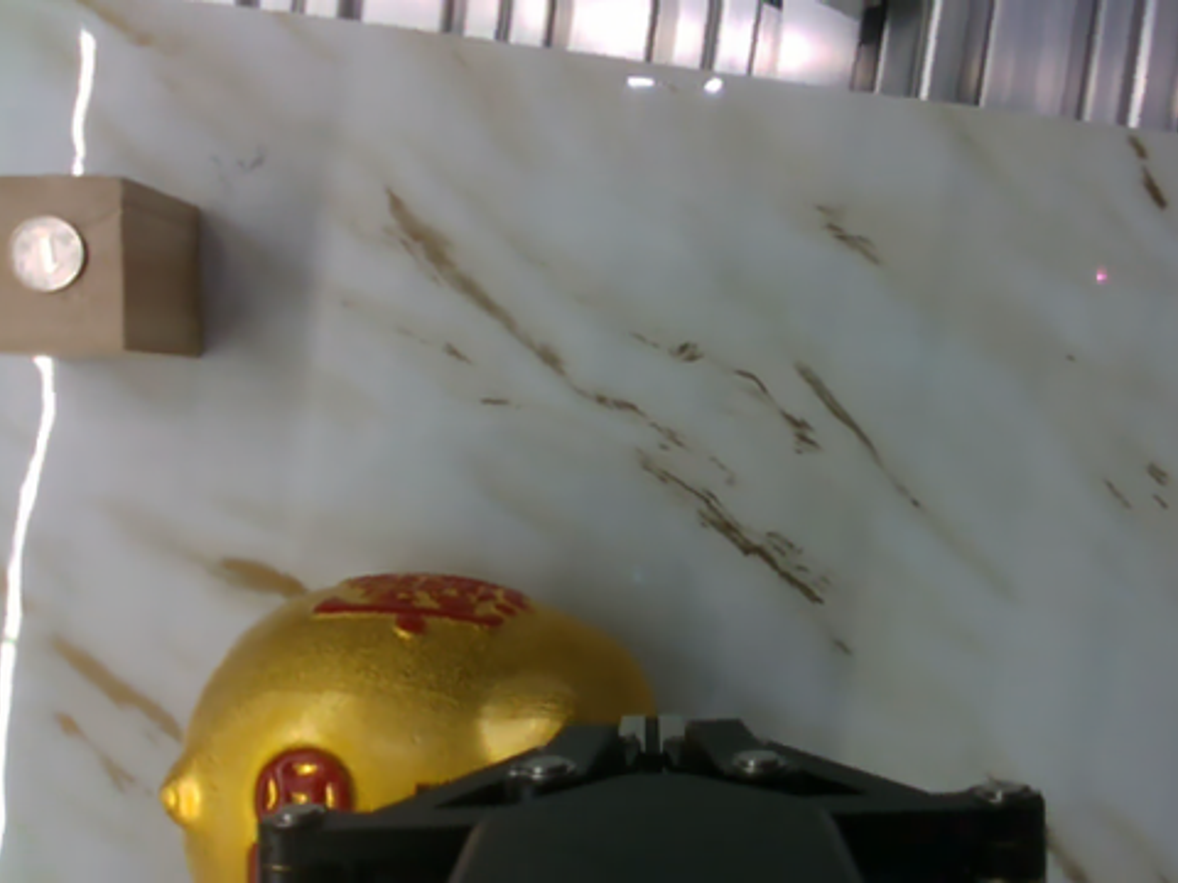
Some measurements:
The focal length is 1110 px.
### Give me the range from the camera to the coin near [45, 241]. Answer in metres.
That's 0.371 metres.

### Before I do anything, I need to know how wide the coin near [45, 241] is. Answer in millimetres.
Maybe 25 millimetres.

